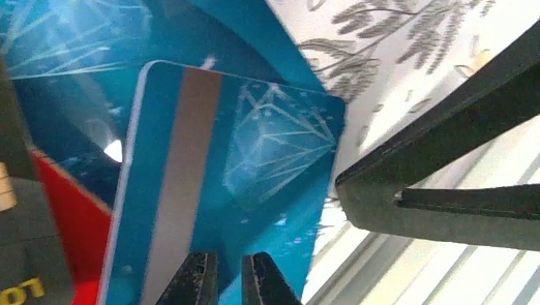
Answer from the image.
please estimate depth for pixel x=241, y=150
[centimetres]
9.9 centimetres
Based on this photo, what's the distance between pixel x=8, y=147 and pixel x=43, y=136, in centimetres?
0.6 centimetres
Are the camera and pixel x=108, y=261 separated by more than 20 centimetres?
no
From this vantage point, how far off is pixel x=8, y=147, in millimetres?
70 millimetres
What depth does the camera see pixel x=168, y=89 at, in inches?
3.4 inches
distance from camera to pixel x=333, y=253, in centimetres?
12.8 centimetres
